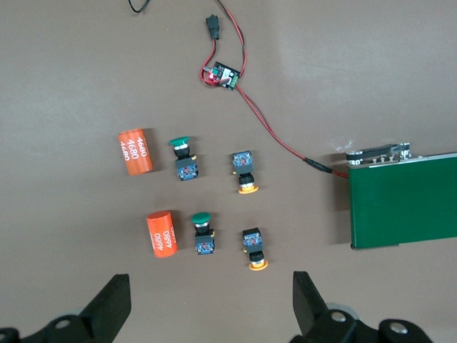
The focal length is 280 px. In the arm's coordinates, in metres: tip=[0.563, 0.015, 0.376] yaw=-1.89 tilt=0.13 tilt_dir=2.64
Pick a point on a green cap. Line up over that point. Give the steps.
Green cap: pixel (198, 218)
Going straight down, the gripper lands at: (229, 164)
Gap right in the picture ≈ -0.063 m
Gap up in the picture ≈ -0.101 m
Picture right, in the arm's axes = (cos(yaw), sin(yaw)) = (cos(-1.89), sin(-1.89)) = (-0.314, -0.949)
Picture up, in the arm's axes = (-sin(yaw), cos(yaw)) = (0.949, -0.314)
Move = gap right × picture right + gap up × picture up = -0.063 × (-0.314, -0.949) + (-0.101) × (0.949, -0.314) = (-0.076, 0.092) m
Target = tip + move = (0.563, 0.015) + (-0.076, 0.092) = (0.487, 0.107) m
Length of the move = √((-0.076)² + 0.092²) = 0.119 m
Lined up to begin with (within 0.02 m)? 0.119 ≥ 0.02, so no
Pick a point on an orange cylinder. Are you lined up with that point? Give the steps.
Orange cylinder: pixel (132, 141)
Going straight down, the gripper lands at: (229, 164)
Gap right in the picture ≈ -0.173 m
Gap up in the picture ≈ 0.052 m
Picture right, in the arm's axes = (cos(yaw), sin(yaw)) = (cos(-1.89), sin(-1.89)) = (-0.314, -0.949)
Picture up, in the arm's axes = (-sin(yaw), cos(yaw)) = (0.949, -0.314)
Move = gap right × picture right + gap up × picture up = -0.173 × (-0.314, -0.949) + 0.052 × (0.949, -0.314) = (0.104, 0.148) m
Target = tip + move = (0.563, 0.015) + (0.104, 0.148) = (0.667, 0.163) m
Length of the move = √(0.104² + 0.148²) = 0.181 m
Lined up (within 0.02 m)? 0.181 ≥ 0.02, so no
